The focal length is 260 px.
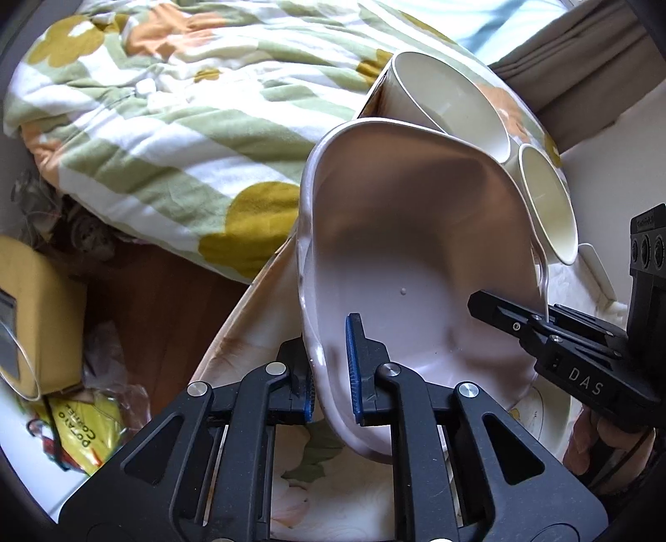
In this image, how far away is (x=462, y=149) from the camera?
11.9 centimetres

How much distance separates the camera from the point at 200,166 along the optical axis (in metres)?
0.312

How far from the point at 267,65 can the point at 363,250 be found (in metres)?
0.464

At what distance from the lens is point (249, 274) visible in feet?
1.272

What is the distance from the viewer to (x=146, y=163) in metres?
0.283

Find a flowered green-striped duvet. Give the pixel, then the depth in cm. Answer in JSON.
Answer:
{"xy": [167, 104], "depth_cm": 31.4}

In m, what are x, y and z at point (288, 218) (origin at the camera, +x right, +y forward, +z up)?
(-0.061, 0.346, 0.049)

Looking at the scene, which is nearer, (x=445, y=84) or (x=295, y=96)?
(x=445, y=84)

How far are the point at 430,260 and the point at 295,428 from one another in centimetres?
13.1

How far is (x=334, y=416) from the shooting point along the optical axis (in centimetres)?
6.7

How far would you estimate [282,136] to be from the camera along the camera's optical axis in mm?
338

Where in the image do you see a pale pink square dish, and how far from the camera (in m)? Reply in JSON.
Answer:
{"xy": [416, 249], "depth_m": 0.159}

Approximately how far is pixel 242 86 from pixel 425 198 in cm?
40.8

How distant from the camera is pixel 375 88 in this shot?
137 millimetres

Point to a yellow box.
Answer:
(37, 313)

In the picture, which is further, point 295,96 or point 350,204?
point 295,96

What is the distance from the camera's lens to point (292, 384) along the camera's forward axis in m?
0.072

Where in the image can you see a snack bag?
[79, 434]

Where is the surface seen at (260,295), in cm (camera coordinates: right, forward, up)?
(-3.4, 11.5, -1.9)

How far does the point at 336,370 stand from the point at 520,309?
11.0cm
